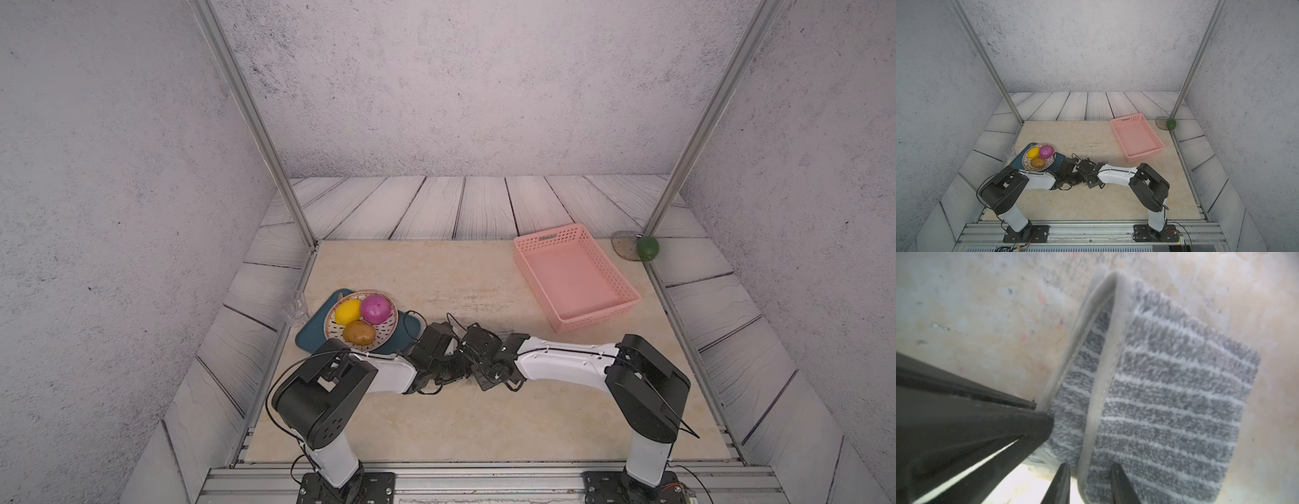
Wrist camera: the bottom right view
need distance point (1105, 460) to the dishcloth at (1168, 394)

Approx. 2 in

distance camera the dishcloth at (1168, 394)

Approx. 3 in

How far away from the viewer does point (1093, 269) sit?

Approx. 4 in

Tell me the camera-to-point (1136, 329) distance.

Approx. 3 in

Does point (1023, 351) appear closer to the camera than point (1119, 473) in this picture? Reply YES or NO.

NO

